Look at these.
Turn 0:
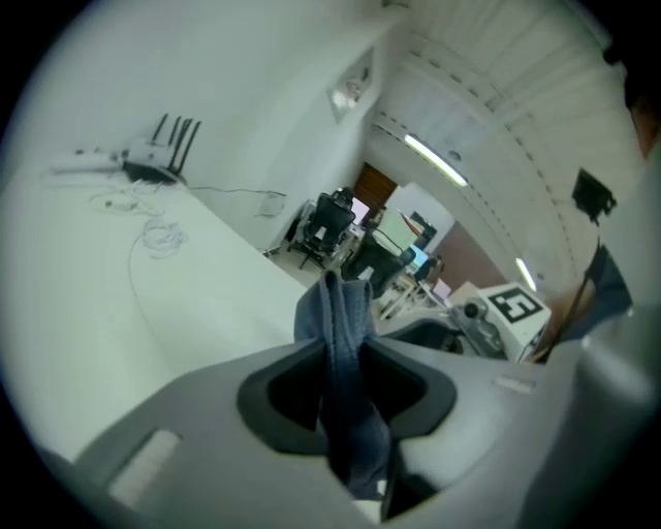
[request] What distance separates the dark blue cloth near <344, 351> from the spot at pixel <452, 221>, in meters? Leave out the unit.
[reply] 5.0
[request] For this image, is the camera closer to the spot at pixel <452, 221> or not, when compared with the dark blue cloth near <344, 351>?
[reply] No
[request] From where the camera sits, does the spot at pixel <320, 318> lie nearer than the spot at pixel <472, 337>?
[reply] Yes
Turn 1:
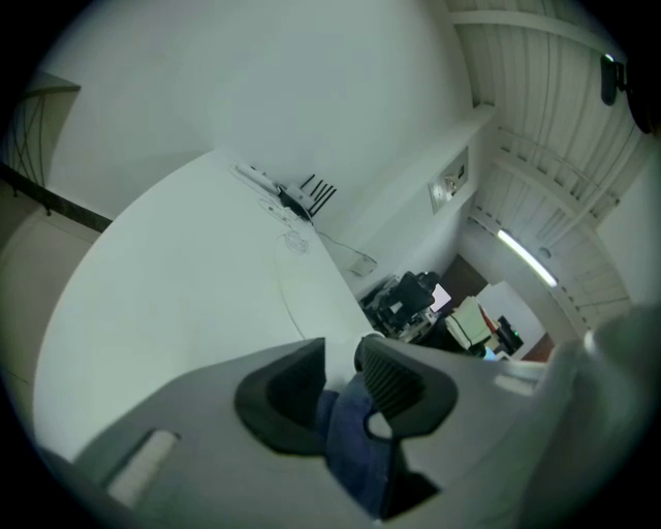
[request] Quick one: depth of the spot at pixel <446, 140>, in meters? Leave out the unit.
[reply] 0.9
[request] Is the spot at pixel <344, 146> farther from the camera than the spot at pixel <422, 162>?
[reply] No
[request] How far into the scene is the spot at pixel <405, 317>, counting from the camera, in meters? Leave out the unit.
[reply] 1.8
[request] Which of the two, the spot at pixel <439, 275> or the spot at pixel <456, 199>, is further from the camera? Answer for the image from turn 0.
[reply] spot at pixel <439, 275>
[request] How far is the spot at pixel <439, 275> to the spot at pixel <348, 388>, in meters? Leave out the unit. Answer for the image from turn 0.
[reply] 4.7
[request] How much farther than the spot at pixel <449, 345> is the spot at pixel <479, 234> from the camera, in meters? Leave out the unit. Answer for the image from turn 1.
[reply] 1.5
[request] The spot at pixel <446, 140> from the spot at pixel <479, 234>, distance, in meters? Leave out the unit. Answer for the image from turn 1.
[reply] 2.6
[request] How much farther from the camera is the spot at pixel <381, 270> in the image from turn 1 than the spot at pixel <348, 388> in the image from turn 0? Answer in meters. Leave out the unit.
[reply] 1.6
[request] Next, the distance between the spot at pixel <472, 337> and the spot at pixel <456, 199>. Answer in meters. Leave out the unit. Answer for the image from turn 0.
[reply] 4.1
